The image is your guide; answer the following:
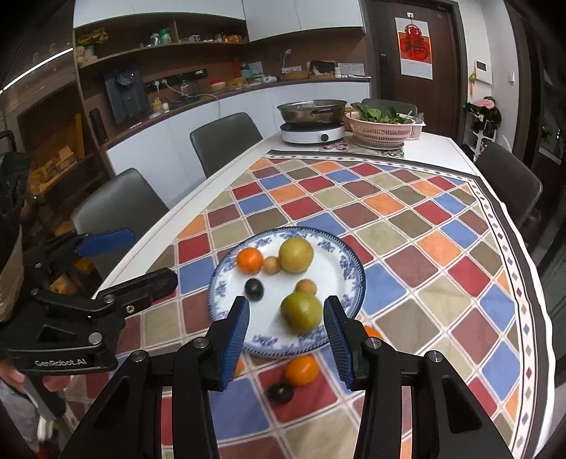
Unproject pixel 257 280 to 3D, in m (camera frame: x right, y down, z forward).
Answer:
(-0.038, 0.049, 0.286)

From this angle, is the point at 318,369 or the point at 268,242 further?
the point at 268,242

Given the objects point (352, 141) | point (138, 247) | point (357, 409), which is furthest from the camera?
point (352, 141)

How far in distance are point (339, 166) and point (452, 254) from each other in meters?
0.387

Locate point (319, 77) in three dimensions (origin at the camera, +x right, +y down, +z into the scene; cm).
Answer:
(28.7, -144.6, 148.7)

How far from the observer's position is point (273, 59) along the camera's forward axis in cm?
160.9

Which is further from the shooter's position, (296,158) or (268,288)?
(296,158)

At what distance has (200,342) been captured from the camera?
0.078 metres

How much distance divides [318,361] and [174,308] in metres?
0.227

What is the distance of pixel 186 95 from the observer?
1201 mm

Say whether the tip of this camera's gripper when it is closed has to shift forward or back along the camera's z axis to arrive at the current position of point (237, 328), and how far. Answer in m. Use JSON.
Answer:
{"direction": "back", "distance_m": 0.032}

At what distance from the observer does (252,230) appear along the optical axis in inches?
16.04

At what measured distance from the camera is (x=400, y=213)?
38.5 centimetres

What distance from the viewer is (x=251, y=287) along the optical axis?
278mm

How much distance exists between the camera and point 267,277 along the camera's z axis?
31.4 cm

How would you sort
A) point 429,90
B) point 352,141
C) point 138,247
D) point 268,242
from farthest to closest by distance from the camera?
point 429,90 > point 352,141 > point 138,247 > point 268,242

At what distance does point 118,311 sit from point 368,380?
0.120 m

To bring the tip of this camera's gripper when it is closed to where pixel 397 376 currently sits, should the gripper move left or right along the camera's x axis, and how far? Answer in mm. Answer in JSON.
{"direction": "right", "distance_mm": 38}

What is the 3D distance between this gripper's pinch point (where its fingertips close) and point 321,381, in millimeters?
137

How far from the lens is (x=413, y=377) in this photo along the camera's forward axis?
2.53 inches

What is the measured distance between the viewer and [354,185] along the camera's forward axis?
1.570ft

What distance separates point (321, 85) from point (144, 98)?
137.9cm

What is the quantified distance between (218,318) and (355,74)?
2143 millimetres

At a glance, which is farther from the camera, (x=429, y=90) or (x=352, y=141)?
(x=429, y=90)

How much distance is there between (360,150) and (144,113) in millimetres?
1337

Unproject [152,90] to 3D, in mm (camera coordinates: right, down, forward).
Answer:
(-925, -1061, 1014)

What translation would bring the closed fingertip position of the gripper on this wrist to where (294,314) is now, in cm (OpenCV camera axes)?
(0.8, 3.9, 9.3)
